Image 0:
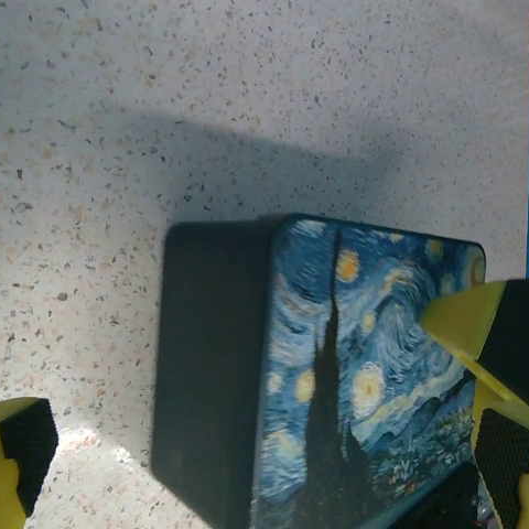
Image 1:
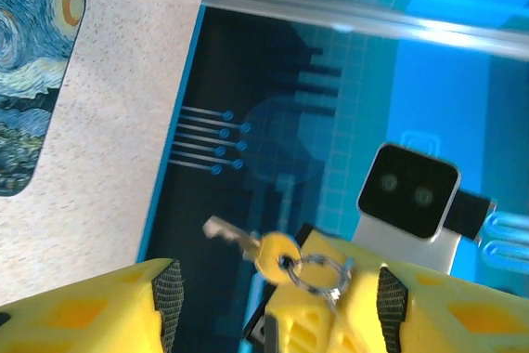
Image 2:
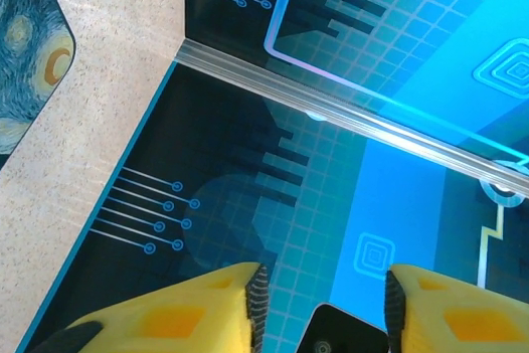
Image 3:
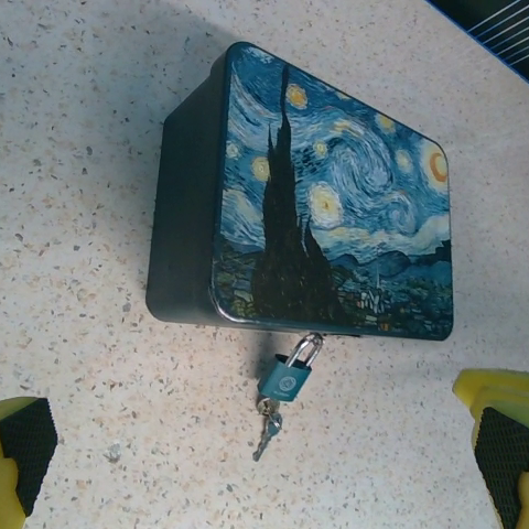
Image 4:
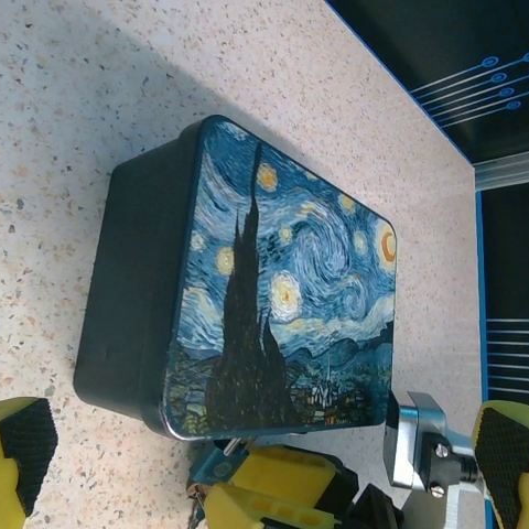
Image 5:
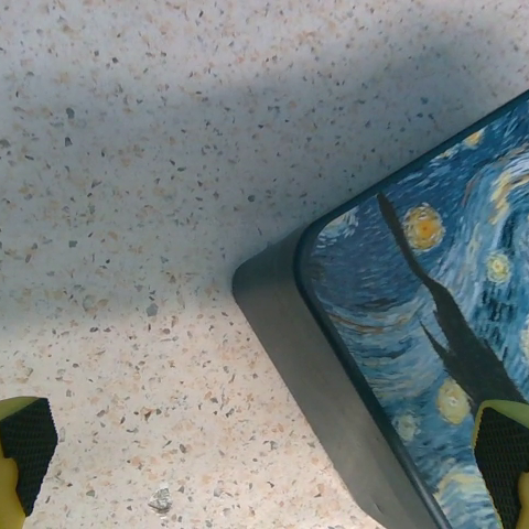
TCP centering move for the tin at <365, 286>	right: 0.03 meters; up: 0.02 meters
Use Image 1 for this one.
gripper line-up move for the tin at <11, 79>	left: 0.13 meters; up: 0.02 meters
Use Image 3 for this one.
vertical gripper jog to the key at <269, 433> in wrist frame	down: 0.14 meters
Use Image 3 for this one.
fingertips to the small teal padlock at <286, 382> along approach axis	0.12 meters
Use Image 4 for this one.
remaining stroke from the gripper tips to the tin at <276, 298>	0.10 meters
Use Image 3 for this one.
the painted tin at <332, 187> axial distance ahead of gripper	0.14 meters
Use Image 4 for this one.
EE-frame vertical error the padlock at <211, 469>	down: 0.13 meters
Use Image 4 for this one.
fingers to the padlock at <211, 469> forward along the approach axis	0.09 meters
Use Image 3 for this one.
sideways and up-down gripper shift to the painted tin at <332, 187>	right: 0.04 meters; up: 0.01 meters
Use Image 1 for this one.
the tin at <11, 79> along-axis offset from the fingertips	0.10 meters
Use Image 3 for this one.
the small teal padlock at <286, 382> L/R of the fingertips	right
